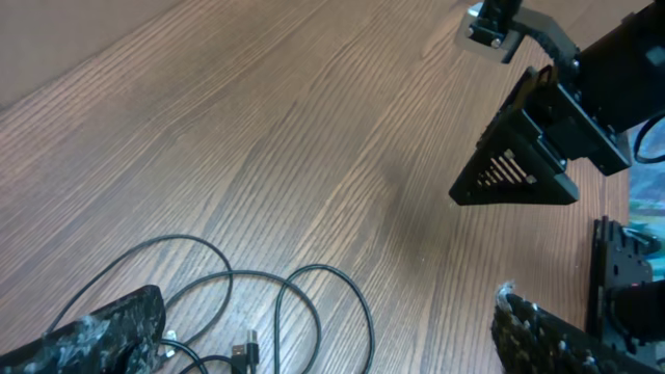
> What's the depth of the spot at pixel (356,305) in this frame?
0.376 meters
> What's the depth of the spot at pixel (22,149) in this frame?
0.374 meters
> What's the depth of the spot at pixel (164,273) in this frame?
0.347 meters
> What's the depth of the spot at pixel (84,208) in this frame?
0.359 meters
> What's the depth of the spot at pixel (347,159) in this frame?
0.470 meters
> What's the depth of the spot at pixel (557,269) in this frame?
0.463 meters
